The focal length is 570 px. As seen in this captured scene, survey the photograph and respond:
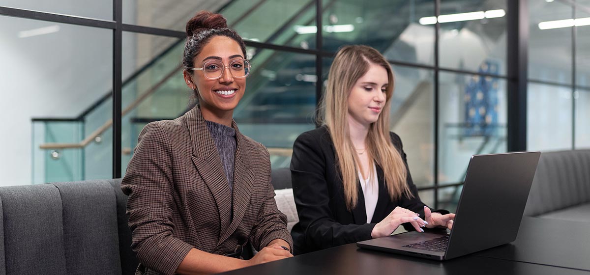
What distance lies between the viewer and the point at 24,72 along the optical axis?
3244 mm

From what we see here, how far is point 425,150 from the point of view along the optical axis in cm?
461

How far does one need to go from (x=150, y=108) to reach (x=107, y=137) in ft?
1.83

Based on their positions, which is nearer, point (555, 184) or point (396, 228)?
point (396, 228)

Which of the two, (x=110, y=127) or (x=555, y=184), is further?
(x=555, y=184)

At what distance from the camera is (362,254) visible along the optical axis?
132cm

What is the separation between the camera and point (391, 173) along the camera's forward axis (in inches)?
85.4

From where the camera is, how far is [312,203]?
6.61ft

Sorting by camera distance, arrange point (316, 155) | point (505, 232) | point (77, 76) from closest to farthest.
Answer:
point (505, 232)
point (316, 155)
point (77, 76)

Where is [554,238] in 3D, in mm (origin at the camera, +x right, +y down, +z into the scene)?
(721, 281, 1572)

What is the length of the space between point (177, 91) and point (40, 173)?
108 cm

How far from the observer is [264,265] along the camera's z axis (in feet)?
3.89

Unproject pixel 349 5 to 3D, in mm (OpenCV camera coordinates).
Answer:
(388, -933, 4004)

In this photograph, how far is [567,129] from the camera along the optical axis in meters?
5.92

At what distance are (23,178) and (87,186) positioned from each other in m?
1.50

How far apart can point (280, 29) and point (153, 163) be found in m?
2.17

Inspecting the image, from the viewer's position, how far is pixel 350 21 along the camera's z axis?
404 cm

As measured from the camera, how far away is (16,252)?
5.38ft

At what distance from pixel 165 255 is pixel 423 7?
11.6 feet

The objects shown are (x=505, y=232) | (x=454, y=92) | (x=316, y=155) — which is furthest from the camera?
(x=454, y=92)

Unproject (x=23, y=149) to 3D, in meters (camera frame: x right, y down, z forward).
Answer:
(-1.64, 0.07, 3.41)

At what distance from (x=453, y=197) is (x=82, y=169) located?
3.05 meters

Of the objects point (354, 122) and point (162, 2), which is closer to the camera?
point (354, 122)
